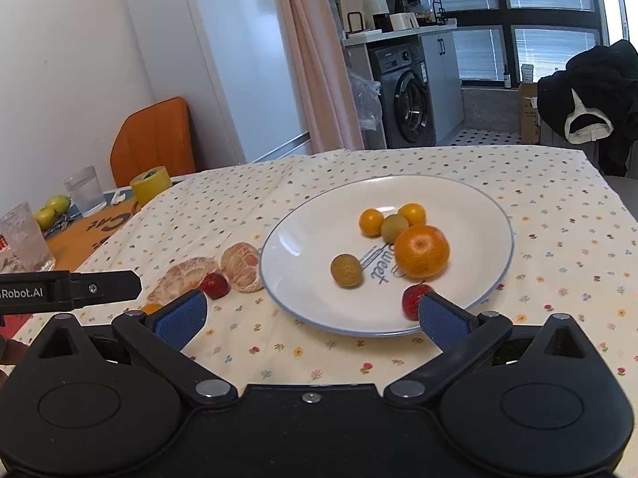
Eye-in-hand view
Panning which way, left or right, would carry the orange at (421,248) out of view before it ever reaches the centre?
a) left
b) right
a) left
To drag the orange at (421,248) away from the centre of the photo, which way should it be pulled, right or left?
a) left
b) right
b) right
